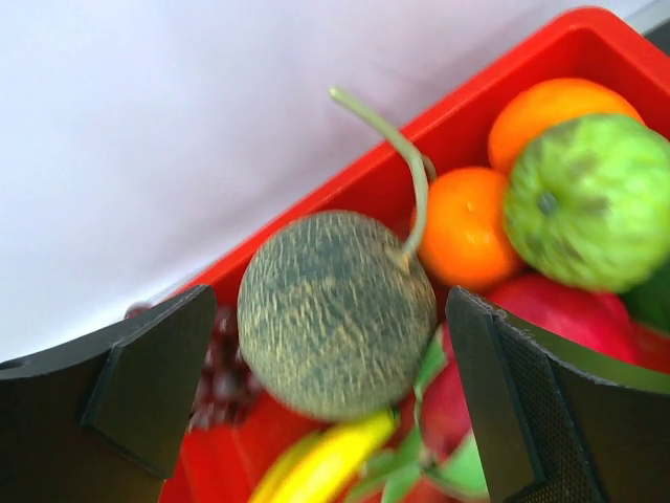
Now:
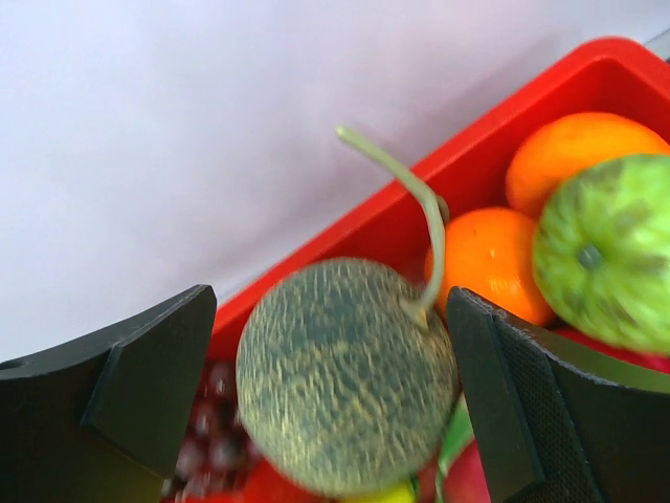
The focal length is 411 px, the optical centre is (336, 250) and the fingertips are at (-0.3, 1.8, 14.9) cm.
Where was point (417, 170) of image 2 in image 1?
[405, 131]
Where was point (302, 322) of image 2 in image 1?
[295, 261]
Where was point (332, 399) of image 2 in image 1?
[320, 327]
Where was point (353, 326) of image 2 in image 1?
[340, 265]
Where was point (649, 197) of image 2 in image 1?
[597, 147]
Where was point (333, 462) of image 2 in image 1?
[321, 383]
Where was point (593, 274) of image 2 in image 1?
[549, 217]
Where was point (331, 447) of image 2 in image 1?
[319, 369]
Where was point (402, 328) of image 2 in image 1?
[384, 269]
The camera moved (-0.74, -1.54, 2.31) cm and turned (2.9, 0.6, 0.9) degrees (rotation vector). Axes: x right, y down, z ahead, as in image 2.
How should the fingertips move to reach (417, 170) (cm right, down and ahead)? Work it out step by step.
In image 1: (405, 131)
Lens distortion: small
Without the rotation = (405, 131) rotated by (-2.9, -0.6, -0.9) degrees = (398, 152)
Parallax in x = 398 - 417 = -19 px
Pixels from centre = 398 - 336 = 62 px
Depth = (focal length · move right - pixels from centre · move ahead) / parallax = (411 · (-0.74) - 62 · 2.31) / (-19) = (-304.14 - 143.22) / (-19) = -447.36 / (-19) = 23.5 cm
Right of the camera = (x - centre x) · depth / focal length = (417 - 336) · 23.5 / 411 = 4.6 cm
Down from the camera = (y - centre y) · depth / focal length = (170 - 250) · 23.5 / 411 = -4.6 cm
From the fingertips = (right, down, depth) - fingertips = (4.6, -4.6, 23.5) - (-0.3, 1.8, 14.9) = (4.9, -6.4, 8.6) cm
Between the fingers? no
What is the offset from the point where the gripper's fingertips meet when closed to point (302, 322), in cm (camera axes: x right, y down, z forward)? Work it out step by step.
In image 1: (295, 261)
Lens distortion: small
Without the rotation = (295, 261) rotated by (-2.9, -0.6, -0.9) degrees = (291, 283)
Parallax in y = 283 - 322 = -39 px
Pixels from centre = 283 - 250 = 33 px
Depth = (focal length · move down - pixels from centre · move ahead) / parallax = (411 · (-1.54) - 33 · 2.31) / (-39) = (-632.94 - 76.23) / (-39) = -709.17 / (-39) = 18.2 cm
Right of the camera = (x - centre x) · depth / focal length = (302 - 336) · 18.2 / 411 = -1.5 cm
Down from the camera = (y - centre y) · depth / focal length = (322 - 250) · 18.2 / 411 = 3.2 cm
From the fingertips = (right, down, depth) - fingertips = (-1.5, 3.2, 18.2) - (-0.3, 1.8, 14.9) = (-1.2, 1.4, 3.3) cm
Between the fingers? no
